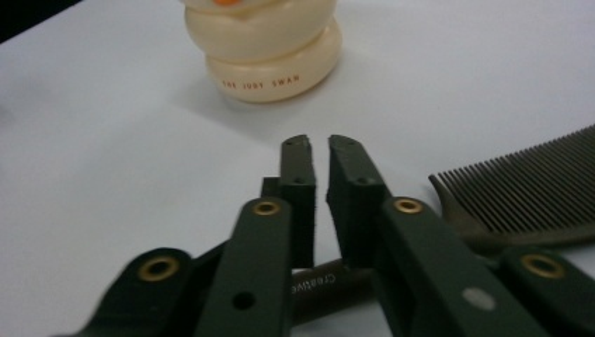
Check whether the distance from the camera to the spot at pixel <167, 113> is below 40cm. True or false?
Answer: True
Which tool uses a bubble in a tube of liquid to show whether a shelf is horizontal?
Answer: A spirit level
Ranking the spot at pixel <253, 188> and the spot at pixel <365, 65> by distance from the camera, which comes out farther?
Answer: The spot at pixel <365, 65>
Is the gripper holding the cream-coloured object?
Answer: No, the cream-coloured object is standing on the surface beyond the gripper.
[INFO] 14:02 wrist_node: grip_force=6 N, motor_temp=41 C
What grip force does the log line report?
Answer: 6 N
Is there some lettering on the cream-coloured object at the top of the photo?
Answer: Yes, there is lettering around its base.
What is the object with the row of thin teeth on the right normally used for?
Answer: It is normally used for tidying or untangling hair.
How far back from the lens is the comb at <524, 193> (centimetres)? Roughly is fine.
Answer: 14cm
